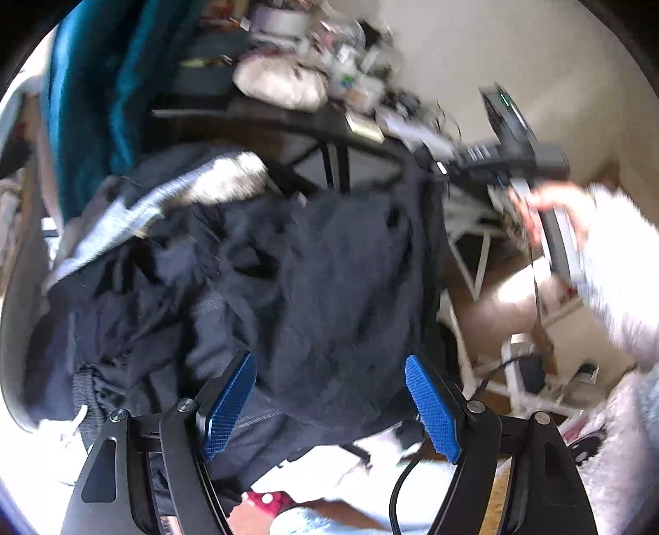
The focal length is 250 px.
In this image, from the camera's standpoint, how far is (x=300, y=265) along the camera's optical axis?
21.9cm

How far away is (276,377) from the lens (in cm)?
19.4

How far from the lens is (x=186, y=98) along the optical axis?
328 mm

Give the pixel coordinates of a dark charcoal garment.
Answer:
[338, 280]

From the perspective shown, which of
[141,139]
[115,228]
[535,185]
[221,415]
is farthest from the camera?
[141,139]

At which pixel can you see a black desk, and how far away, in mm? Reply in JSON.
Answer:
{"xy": [288, 119], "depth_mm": 409}

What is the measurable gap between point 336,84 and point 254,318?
72.0 cm

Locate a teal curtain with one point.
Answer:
(87, 95)

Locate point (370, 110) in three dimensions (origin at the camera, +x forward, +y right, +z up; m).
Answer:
(0.616, 0.122, 0.520)

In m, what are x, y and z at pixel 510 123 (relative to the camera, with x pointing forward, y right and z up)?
(0.138, 0.151, 0.135)

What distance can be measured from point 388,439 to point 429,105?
118.5cm

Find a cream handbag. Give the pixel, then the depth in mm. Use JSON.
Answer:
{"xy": [280, 82], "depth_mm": 375}

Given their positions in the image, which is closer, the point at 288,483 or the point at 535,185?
the point at 535,185

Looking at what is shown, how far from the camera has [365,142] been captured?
0.489 meters

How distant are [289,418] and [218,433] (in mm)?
150

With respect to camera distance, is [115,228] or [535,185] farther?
[115,228]

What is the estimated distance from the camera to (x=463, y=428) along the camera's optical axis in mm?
63

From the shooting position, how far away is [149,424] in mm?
59

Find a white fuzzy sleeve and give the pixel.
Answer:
(618,264)

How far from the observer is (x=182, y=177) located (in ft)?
0.818

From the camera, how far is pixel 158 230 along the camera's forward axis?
9.78 inches

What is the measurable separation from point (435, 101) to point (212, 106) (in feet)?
3.111
